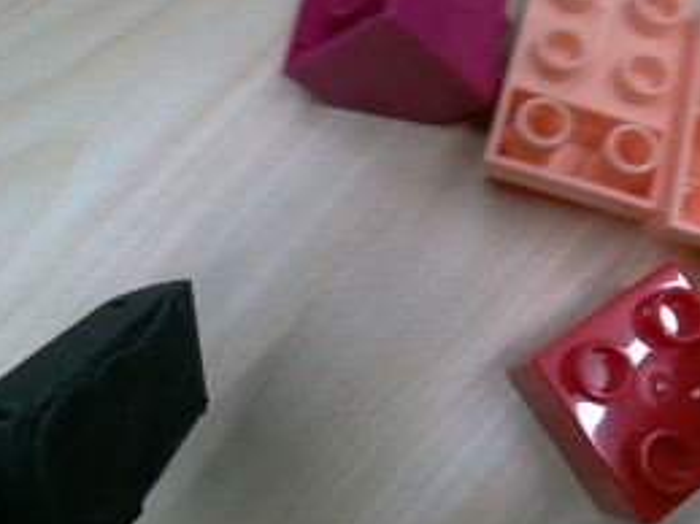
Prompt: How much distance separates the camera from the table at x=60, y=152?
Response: From the lens, the table at x=60, y=152 is about 12.7 centimetres away.

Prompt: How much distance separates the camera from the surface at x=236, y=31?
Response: From the lens, the surface at x=236, y=31 is about 13.4 centimetres away.

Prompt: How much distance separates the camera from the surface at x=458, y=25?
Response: From the lens, the surface at x=458, y=25 is about 10.7 centimetres away.

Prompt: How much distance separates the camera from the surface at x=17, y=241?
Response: From the lens, the surface at x=17, y=241 is about 12.2 centimetres away.

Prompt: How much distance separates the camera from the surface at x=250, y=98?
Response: From the lens, the surface at x=250, y=98 is about 12.9 centimetres away.

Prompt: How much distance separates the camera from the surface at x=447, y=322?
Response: From the lens, the surface at x=447, y=322 is about 11.3 centimetres away.

